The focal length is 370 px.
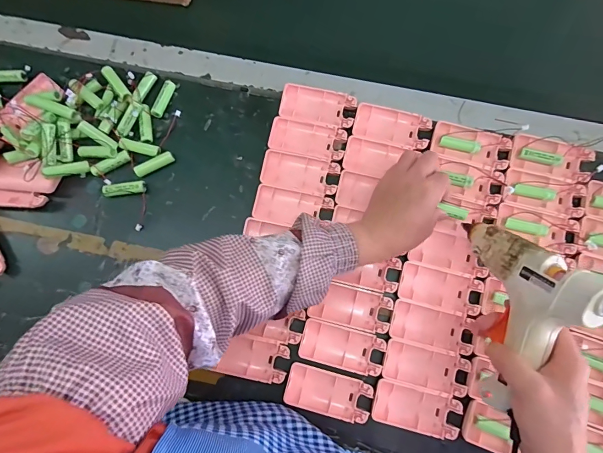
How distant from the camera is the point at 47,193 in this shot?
0.454 m

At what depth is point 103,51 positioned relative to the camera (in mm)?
502

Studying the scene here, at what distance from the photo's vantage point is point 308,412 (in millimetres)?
411

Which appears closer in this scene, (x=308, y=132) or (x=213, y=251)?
(x=213, y=251)

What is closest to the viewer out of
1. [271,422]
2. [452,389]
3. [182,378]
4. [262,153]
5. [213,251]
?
[182,378]

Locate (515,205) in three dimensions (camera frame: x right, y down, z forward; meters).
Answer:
(0.257, -0.025, 0.444)

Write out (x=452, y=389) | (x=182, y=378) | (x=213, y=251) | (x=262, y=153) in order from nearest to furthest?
1. (x=182, y=378)
2. (x=213, y=251)
3. (x=452, y=389)
4. (x=262, y=153)

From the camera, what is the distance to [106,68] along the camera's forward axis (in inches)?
18.71

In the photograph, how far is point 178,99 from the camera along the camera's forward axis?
1.607ft

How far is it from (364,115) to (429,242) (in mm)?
178

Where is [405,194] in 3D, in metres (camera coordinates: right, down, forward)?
(0.105, -0.032, 0.372)

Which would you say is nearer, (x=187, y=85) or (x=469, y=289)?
(x=469, y=289)

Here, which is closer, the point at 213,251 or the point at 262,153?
the point at 213,251

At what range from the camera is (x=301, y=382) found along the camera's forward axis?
1.365 ft

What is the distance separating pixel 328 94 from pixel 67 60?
1.184ft

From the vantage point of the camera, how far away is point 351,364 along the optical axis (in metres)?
0.418

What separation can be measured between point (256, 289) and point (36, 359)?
159mm

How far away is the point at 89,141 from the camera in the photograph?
0.475 meters

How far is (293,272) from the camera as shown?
0.337 meters

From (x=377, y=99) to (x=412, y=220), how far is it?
7.77 inches

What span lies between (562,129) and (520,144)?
0.232 ft

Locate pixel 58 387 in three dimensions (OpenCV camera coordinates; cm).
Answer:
(-13.4, 8.9, 20.3)

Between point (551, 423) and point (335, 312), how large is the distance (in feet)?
0.706
